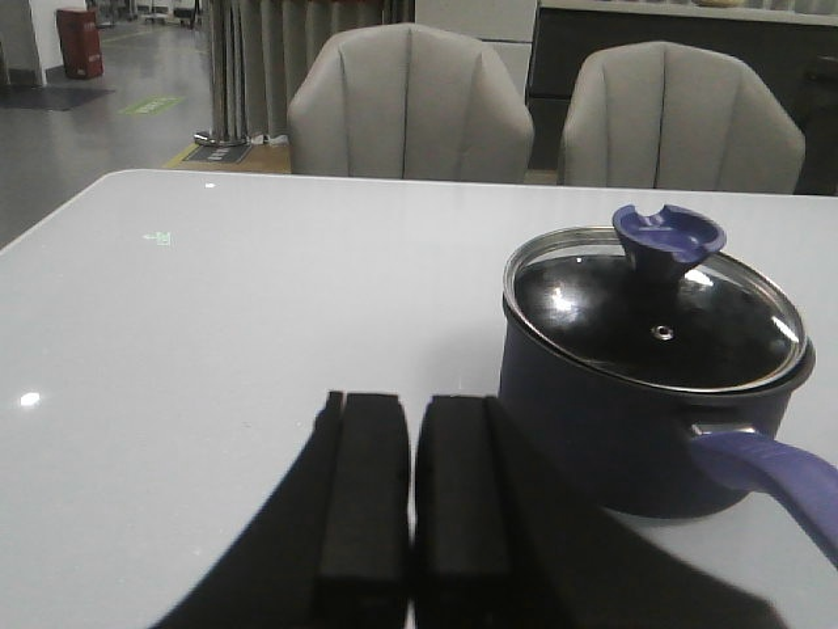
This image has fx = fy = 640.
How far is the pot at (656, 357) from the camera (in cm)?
35.7
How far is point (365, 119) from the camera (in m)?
1.297
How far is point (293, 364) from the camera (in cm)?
46.1
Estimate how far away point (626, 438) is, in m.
0.322
